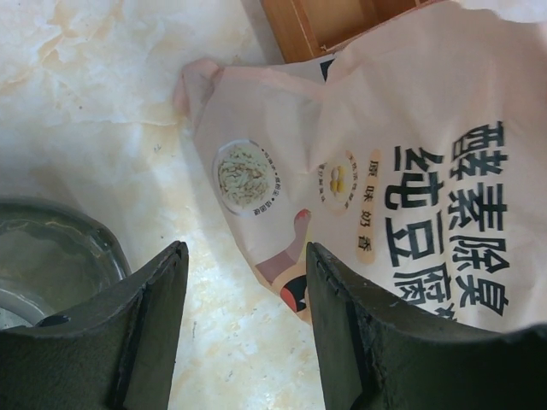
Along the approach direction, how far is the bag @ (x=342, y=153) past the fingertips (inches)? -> 2.3 inches
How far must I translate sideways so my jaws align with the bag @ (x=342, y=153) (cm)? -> Right by 4.9 centimeters
